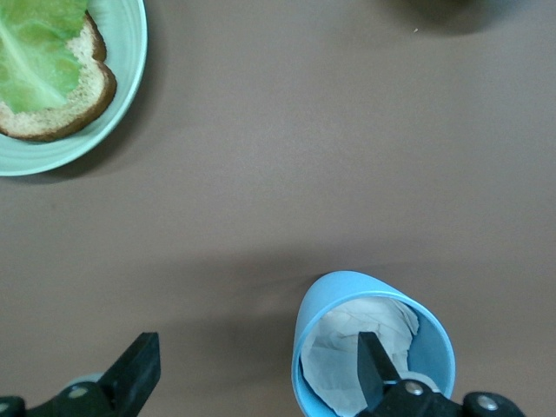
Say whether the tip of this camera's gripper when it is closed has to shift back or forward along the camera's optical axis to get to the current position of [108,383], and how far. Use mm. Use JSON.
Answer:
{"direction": "back", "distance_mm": 51}

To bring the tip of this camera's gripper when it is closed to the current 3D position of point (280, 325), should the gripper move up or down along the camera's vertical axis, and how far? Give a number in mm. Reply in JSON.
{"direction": "down", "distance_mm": 26}

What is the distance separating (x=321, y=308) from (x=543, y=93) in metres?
0.243

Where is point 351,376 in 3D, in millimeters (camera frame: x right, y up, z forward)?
(41, -94, 193)

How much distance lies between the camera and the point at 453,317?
0.261 m

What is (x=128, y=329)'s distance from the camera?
264 mm

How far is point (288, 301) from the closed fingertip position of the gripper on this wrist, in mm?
100

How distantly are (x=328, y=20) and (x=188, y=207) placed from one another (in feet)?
0.585

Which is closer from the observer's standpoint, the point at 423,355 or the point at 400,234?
the point at 423,355

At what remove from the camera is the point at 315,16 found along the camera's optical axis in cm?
25.4

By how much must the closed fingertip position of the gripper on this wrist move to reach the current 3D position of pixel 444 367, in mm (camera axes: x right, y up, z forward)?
(92, -16, 3)

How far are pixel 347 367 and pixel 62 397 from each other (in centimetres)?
14.4

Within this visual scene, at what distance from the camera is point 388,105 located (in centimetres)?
25.6

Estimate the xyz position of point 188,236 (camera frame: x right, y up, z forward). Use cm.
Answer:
(-7.1, -1.9, 26.1)

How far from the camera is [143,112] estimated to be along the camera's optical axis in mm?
258

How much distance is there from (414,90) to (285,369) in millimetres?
238

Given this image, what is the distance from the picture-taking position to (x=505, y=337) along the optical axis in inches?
10.28

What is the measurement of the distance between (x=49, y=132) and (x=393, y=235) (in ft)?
0.877

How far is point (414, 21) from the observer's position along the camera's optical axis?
253 mm

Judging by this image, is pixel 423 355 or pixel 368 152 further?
pixel 368 152

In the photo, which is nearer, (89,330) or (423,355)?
(423,355)

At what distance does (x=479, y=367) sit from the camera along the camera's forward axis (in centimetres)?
26.2

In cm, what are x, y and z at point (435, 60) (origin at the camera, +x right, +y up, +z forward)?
(11.8, 11.6, 25.4)

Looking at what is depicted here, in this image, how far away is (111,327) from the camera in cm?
26.5

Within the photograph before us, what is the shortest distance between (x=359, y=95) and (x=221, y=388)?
0.253 meters
